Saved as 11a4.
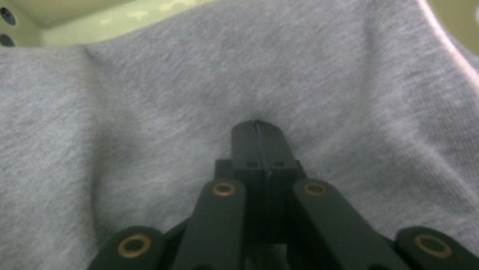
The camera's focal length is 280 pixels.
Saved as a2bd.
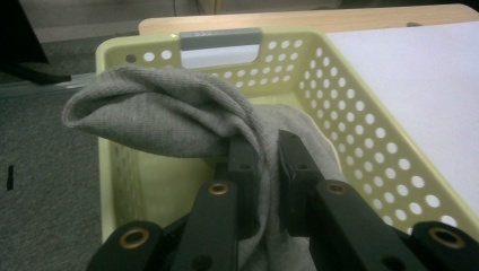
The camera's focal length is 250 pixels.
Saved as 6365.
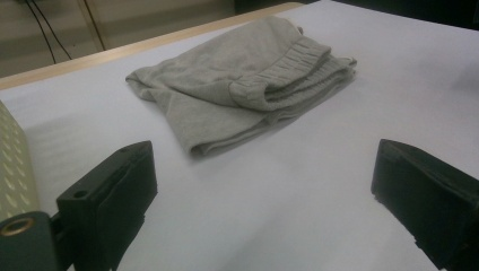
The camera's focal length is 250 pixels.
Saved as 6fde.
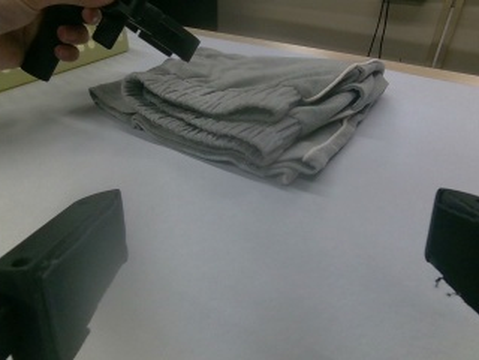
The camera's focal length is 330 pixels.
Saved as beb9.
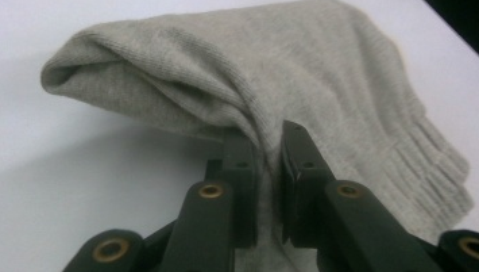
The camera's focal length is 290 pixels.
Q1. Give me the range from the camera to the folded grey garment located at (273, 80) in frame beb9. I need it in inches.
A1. About 5.1 in

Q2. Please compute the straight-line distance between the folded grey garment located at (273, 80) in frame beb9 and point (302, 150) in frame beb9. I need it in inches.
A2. About 2.0 in

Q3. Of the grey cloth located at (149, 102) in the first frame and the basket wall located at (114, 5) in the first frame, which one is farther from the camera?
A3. The basket wall

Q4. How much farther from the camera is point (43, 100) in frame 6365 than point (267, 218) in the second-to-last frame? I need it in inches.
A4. 3.5 in

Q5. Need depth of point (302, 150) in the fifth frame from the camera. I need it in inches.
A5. About 3.5 in

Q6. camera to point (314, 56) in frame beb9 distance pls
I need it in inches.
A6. About 6.6 in

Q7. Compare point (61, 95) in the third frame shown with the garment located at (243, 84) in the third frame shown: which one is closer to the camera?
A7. The garment located at (243, 84) in the third frame shown

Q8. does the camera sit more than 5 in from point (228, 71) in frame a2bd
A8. Yep

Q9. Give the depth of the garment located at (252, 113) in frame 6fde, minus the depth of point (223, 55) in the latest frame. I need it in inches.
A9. 5.2 in

